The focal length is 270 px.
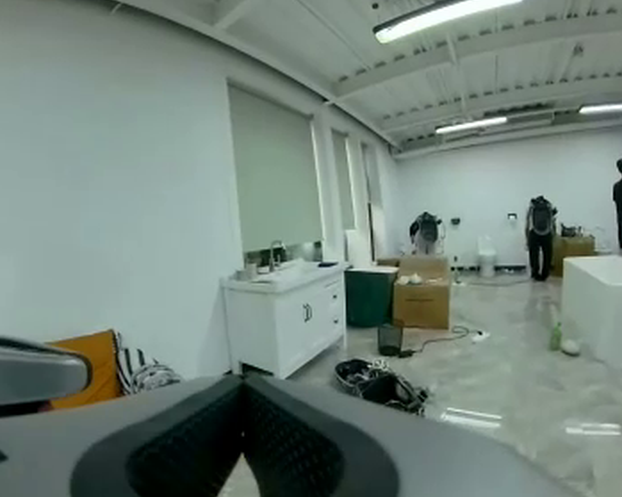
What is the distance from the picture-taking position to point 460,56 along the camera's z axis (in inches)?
91.87

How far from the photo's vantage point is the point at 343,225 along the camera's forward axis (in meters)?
3.68

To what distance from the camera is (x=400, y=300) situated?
2.78 m

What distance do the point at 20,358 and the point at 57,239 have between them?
1342 mm

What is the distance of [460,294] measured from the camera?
3.73m

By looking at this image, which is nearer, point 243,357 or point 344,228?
point 243,357

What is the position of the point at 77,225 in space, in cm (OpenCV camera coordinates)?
(-113.9, -11.7, 100.6)

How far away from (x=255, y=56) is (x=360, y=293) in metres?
2.46

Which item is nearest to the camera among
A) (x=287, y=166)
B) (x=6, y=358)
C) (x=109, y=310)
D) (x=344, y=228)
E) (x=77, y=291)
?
(x=6, y=358)

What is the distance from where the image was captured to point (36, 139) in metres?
0.81

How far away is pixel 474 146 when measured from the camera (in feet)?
15.47

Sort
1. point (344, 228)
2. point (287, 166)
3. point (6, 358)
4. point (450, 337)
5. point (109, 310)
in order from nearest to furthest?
point (6, 358)
point (109, 310)
point (450, 337)
point (287, 166)
point (344, 228)

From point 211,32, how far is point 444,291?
301.8cm

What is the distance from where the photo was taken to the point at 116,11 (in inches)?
42.21

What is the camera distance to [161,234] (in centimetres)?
142.2

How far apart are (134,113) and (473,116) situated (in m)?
4.91

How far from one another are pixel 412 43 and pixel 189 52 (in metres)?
2.21

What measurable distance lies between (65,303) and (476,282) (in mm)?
5174

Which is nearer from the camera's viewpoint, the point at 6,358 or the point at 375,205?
the point at 6,358

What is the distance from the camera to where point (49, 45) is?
2.535 feet

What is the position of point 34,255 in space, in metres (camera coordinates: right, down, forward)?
(-1.248, 0.037, 0.825)

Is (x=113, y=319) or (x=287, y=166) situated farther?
(x=287, y=166)

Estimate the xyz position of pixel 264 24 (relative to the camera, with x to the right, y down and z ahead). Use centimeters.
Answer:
(-29.4, -189.3, 185.1)
